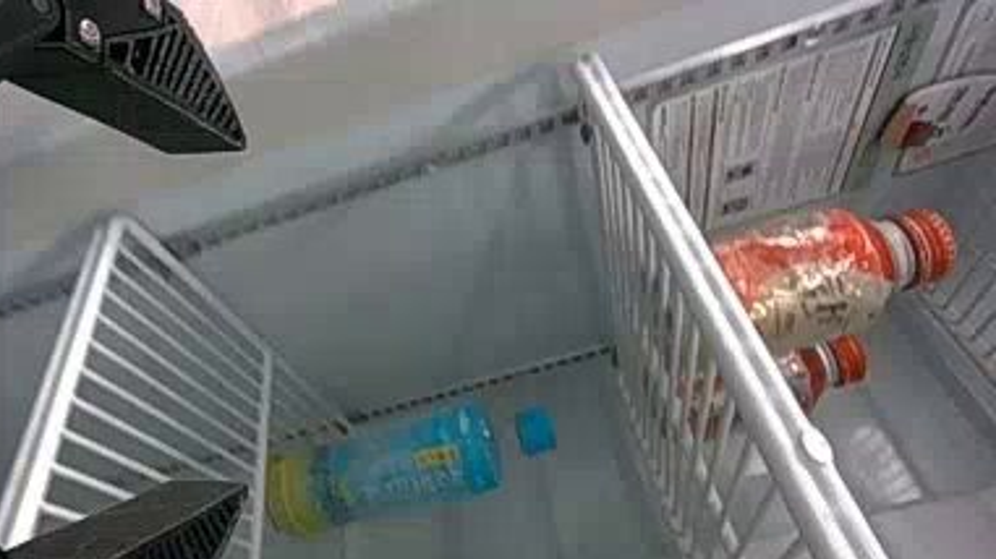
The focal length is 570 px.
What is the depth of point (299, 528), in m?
0.395
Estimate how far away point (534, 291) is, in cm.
46.7
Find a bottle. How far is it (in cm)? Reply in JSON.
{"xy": [816, 267], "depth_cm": 25.7}
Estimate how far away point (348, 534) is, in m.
0.523
